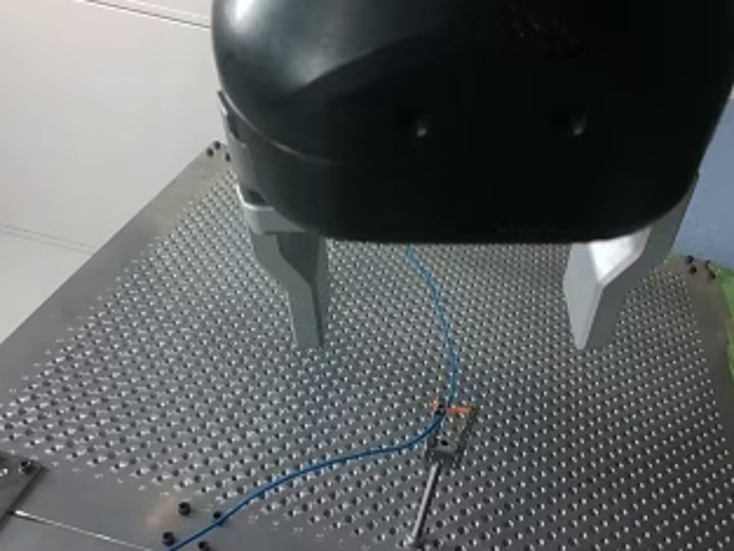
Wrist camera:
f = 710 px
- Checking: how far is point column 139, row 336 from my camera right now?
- Roughly 30.7 in from the viewpoint.
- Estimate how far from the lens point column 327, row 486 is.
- That's 25.6 in.
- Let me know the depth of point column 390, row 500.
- Point column 390, row 500 sits about 25.4 in away.
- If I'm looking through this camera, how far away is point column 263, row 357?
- I'd say 30.7 in.
